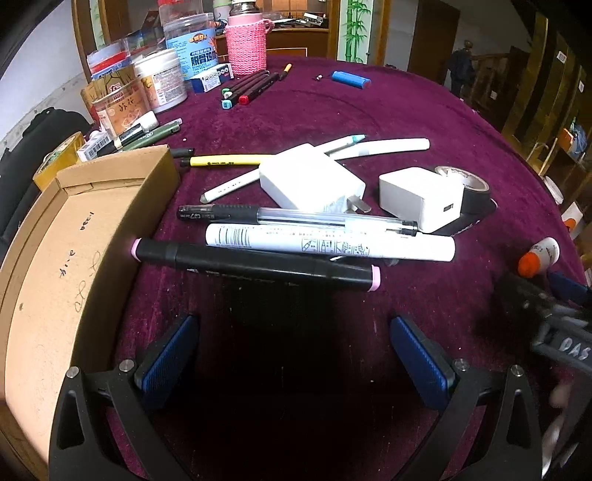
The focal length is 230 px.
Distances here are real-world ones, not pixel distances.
Euclidean the spot at pixel column 254, row 212–the spot at pixel column 367, row 403: 128 millimeters.
the spot at pixel column 198, row 73 depth beyond the spot at pixel column 236, row 194: 140 millimeters.
the spot at pixel column 269, row 138 camera range: 215 millimeters.
distance between the spot at pixel column 324, row 185 and the spot at pixel column 236, row 194: 69 millimeters.
depth order the spot at pixel column 254, row 212 vs the spot at pixel column 141, row 375 - farther: The spot at pixel column 254, row 212.
the spot at pixel column 367, row 403 z-depth: 96 millimeters.
Euclidean the spot at pixel column 198, row 73–the spot at pixel column 269, row 138: 286 millimeters.
